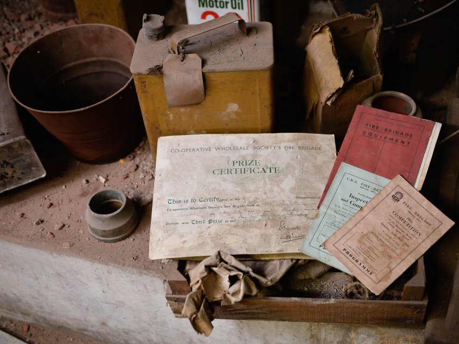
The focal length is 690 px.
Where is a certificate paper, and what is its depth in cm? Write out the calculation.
Pixel: (237, 194)
Opposite edges: (152, 213), (330, 169)
Apparent span = sqrt((330 - 152)^2 + (213 - 169)^2) = 183 px
Real span ≈ 31.2 cm
Depth = focal length * real span / apparent span = 690 * 31.2 / 183 = 117.6 cm
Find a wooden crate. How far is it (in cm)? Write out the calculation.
Pixel: (316, 305)
Opposite edges: (167, 301), (424, 307)
Apparent span = sqrt((424 - 167)^2 + (307 - 301)^2) = 257 px
Real span ≈ 40.6 cm
Depth = focal length * real span / apparent span = 690 * 40.6 / 257 = 109.0 cm
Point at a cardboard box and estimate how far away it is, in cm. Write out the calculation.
Pixel: (341, 69)
Opposite edges: (320, 132), (373, 5)
Apparent span = sqrt((373 - 320)^2 + (132 - 5)^2) = 138 px
Real span ≈ 25.4 cm
Depth = focal length * real span / apparent span = 690 * 25.4 / 138 = 127.0 cm
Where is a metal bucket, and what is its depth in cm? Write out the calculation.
Pixel: (81, 90)
Opposite edges: (44, 36), (126, 153)
Apparent span = sqrt((126 - 44)^2 + (153 - 36)^2) = 143 px
Real span ≈ 28.7 cm
Depth = focal length * real span / apparent span = 690 * 28.7 / 143 = 138.5 cm
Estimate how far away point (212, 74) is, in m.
1.15
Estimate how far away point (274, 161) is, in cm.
119.9
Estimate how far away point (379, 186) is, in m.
1.13
